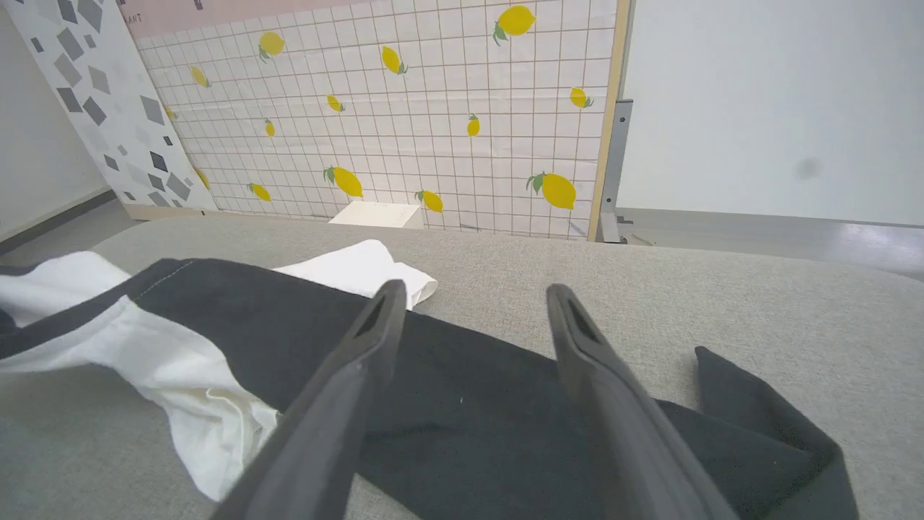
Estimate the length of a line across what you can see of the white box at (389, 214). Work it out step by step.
Actual size ≈ 24.0 cm
Endpoints: (340, 211), (422, 217)
Apparent size = √((422 - 340)² + (217 - 211)²) = 82 px
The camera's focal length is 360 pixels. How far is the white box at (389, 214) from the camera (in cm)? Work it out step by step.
Distance = focal length × actual size / apparent size = 360 × 24.0 / 82 = 105.4 cm
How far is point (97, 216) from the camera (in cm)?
155.7
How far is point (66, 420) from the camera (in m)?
0.244
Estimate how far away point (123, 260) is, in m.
0.443
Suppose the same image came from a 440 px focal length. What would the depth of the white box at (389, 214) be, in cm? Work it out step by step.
Distance = focal length × actual size / apparent size = 440 × 24.0 / 82 = 128.8 cm
